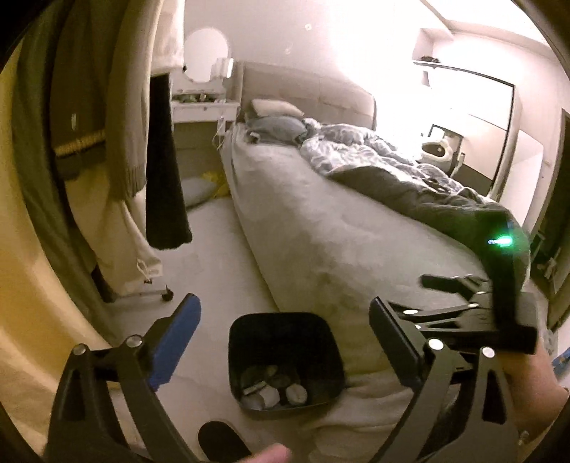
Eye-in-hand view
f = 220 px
From the viewpoint of this photo, the point at (392, 385) is 25.8 cm away.
Between the point at (432, 268) and the point at (412, 90), the one that lies farther from the camera is the point at (412, 90).
The distance between the lens and the point at (395, 66) is 184.7 cm.
The range from the camera to the point at (266, 293) is 85.5 cm.
